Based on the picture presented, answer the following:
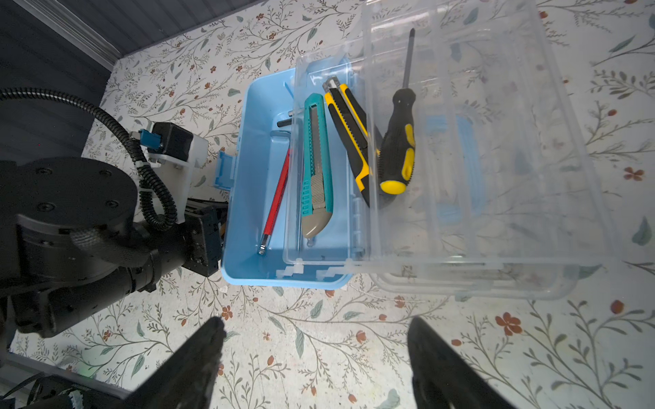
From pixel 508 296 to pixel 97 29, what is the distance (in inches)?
41.05

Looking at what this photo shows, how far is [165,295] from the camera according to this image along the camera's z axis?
37.0 cm

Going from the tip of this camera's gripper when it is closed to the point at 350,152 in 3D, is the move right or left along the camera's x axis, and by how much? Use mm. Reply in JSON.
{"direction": "right", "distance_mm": 36}

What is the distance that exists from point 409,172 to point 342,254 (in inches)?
5.99

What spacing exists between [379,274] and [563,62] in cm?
31.6

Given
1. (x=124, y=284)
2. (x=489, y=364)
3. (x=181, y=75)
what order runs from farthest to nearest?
(x=181, y=75), (x=489, y=364), (x=124, y=284)

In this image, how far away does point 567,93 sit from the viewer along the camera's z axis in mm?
232

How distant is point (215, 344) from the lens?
0.286ft

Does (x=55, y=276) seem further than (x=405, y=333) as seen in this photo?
No

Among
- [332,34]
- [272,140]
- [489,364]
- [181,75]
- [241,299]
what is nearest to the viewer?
[489,364]

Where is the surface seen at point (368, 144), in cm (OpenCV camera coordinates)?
(4.7, -4.7, 20.7)

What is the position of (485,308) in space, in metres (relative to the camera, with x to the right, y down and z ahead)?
(0.169, 0.102, 0.228)

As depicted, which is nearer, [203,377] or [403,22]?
[203,377]

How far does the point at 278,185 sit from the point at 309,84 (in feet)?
0.455

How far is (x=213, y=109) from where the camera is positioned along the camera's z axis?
46.0 cm

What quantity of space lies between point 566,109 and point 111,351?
0.679 m

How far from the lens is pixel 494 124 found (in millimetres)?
274

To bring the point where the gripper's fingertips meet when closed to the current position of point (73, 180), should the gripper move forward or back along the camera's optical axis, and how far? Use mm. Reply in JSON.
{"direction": "forward", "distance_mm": 49}

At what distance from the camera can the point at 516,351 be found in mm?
212

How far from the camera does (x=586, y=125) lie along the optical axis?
0.242m

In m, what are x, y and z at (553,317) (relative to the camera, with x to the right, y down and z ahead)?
(0.218, 0.101, 0.210)

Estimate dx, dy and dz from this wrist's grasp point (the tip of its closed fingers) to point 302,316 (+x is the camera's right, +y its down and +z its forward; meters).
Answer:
(-0.016, 0.087, 0.193)

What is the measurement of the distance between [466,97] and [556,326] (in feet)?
0.810

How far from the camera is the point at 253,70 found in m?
0.453

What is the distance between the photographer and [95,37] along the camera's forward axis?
0.647 meters

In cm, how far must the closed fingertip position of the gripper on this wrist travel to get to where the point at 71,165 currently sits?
18.2

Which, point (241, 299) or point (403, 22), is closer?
point (403, 22)
